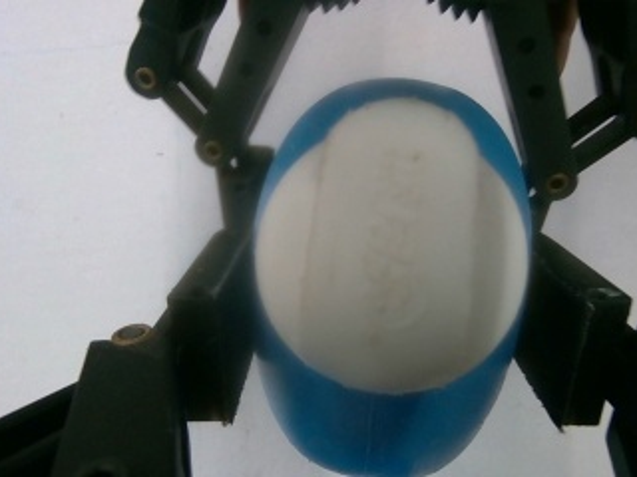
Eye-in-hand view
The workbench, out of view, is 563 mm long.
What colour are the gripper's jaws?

The gripper's jaws are black.

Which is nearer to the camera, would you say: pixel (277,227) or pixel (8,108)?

pixel (277,227)

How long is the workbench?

The workbench is 563 mm long.

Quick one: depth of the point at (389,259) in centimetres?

6.8

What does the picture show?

A black robotic gripper holds a rounded blue object with a white oval top, against a pale background.

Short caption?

Gripper holding an oval object

